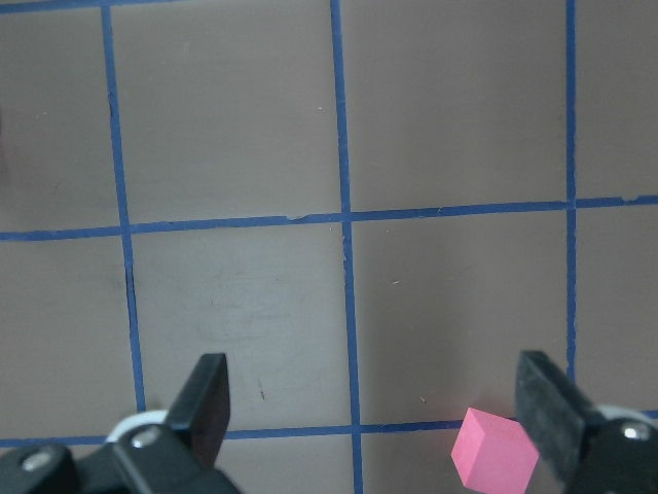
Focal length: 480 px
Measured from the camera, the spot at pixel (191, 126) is 50 cm away.
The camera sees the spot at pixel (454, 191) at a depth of 51 cm.
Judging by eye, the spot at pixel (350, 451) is 53 cm from the camera.
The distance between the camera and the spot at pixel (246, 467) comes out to 54 cm.
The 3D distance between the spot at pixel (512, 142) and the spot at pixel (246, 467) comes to 46 cm.
